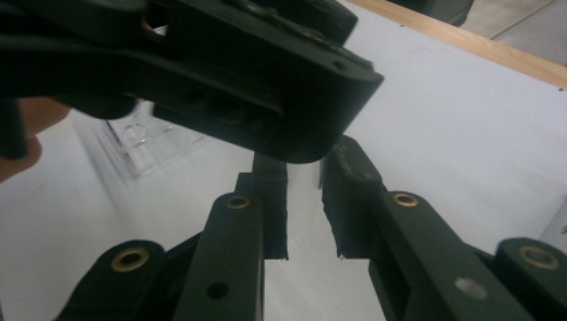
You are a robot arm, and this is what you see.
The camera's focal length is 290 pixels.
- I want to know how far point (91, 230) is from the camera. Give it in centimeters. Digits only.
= 20.2
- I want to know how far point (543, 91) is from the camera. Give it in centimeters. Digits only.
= 30.6
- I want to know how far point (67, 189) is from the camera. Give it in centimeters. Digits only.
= 22.5
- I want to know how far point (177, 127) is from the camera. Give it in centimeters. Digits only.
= 24.6
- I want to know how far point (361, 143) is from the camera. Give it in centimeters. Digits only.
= 25.8
